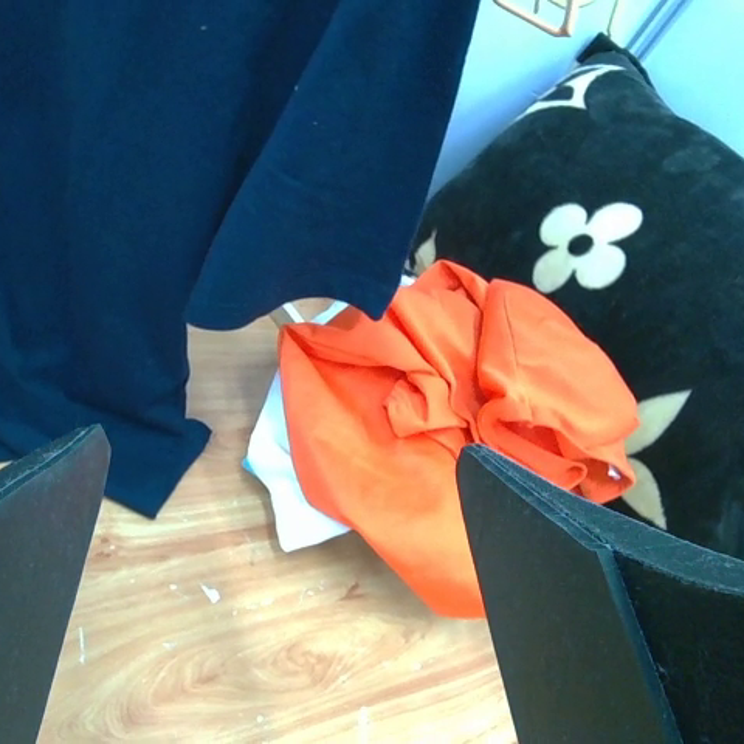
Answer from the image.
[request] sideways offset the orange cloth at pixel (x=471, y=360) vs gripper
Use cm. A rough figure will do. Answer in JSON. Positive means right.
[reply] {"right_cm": 14}
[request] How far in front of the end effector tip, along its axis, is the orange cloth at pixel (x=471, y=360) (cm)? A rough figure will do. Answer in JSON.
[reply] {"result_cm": 24}
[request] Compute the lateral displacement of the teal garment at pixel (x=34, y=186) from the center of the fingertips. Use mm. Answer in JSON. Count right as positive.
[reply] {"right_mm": -165}
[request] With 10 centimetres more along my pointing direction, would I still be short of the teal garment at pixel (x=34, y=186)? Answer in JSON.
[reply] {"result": true}
